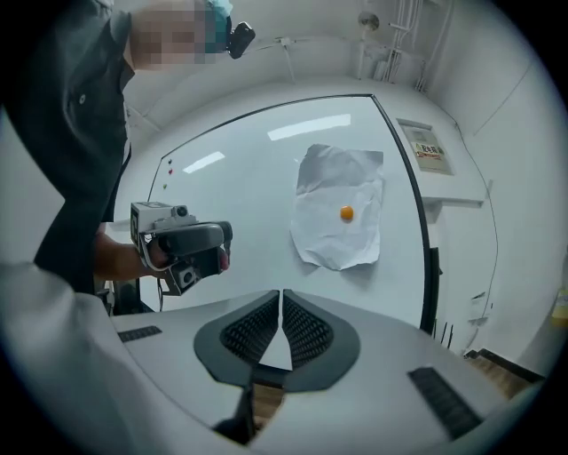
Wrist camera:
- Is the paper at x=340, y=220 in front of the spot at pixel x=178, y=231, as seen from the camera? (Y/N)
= N
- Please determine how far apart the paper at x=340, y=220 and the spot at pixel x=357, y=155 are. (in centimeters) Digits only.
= 17.3
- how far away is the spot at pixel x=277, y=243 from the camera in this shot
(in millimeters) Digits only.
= 326
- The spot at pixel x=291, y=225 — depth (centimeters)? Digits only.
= 32.4
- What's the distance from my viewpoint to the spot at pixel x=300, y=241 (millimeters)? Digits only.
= 311
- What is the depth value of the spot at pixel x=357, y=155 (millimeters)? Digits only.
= 294
